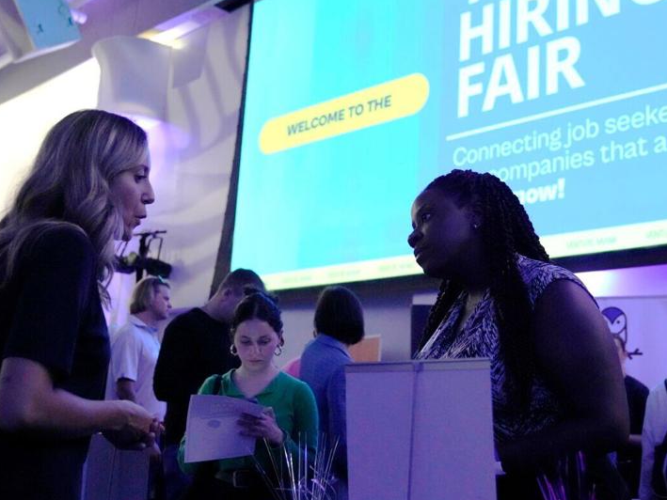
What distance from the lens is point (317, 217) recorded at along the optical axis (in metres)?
4.98

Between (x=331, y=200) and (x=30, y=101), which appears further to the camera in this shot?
(x=30, y=101)

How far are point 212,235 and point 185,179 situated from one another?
62cm

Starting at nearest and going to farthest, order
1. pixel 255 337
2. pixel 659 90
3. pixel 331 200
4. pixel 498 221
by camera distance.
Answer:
pixel 498 221
pixel 255 337
pixel 659 90
pixel 331 200

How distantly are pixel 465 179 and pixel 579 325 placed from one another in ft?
1.11

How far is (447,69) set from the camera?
172 inches

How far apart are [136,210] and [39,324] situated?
278mm

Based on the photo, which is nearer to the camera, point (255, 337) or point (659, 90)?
point (255, 337)

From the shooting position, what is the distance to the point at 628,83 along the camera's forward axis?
3.54 meters

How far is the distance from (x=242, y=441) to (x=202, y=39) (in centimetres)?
515

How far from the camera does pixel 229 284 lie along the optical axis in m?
3.18

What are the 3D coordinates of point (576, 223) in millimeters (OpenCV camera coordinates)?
(1027, -114, 3623)

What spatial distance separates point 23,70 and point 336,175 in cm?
528

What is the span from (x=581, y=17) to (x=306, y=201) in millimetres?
1960

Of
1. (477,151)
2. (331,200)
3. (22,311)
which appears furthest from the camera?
(331,200)

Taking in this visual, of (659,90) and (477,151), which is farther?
(477,151)

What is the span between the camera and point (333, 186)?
4.91 metres

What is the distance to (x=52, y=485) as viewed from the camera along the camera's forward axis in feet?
3.48

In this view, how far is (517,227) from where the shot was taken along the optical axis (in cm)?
138

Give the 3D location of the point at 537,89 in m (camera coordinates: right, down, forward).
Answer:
(0.92, -0.72, 3.86)

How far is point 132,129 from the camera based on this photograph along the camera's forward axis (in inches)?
49.7

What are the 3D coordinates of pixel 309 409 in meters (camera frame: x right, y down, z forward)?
(-0.07, 0.46, 2.47)

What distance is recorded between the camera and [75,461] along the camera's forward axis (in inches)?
43.7
